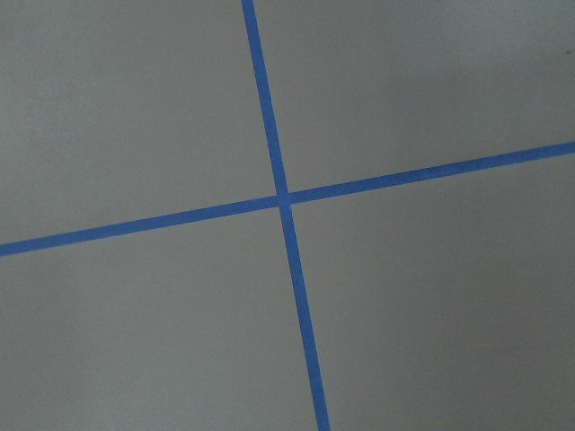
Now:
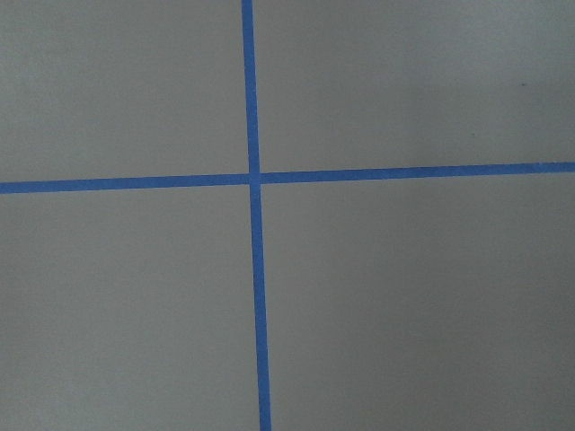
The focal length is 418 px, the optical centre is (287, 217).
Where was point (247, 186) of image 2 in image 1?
[277, 209]
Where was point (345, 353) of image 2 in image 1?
[408, 376]
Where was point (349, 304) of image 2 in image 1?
[406, 323]
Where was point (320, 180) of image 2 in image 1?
[354, 191]
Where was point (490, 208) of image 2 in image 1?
[548, 196]
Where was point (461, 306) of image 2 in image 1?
[531, 309]
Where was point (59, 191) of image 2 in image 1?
[83, 242]
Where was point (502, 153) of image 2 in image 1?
[554, 133]
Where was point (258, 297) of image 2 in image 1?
[305, 327]
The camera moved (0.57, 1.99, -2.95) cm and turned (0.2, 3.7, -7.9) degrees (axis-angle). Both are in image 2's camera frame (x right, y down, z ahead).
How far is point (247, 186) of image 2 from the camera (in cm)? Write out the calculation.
Match in image 1: (277, 209)
Lens distortion: small
Corrected for the turn = (277, 209) rotated by (-0.2, -3.7, 7.9) degrees = (251, 207)
Shift in y = 207 - 186 = 21 px
Pixels from centre = 207 - 217 = -10 px
Depth = (focal length × move down - pixels from centre × move ahead) / shift = (418 × 1.99 - (-10) × (-2.95)) / 21 = (831.82 - 29.5) / 21 = 802.32 / 21 = 38.2 cm
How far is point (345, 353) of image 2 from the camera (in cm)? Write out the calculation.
Match in image 1: (408, 376)
Lens distortion: small
Corrected for the turn = (408, 376) rotated by (-0.2, -3.7, 7.9) degrees = (357, 388)
Shift in y = 388 - 353 = 35 px
Pixels from centre = 388 - 217 = 171 px
Depth = (focal length × move down - pixels from centre × move ahead) / shift = (418 × 1.99 - 171 × (-2.95)) / 35 = (831.82 - (-504.45)) / 35 = 1336.27 / 35 = 38.2 cm
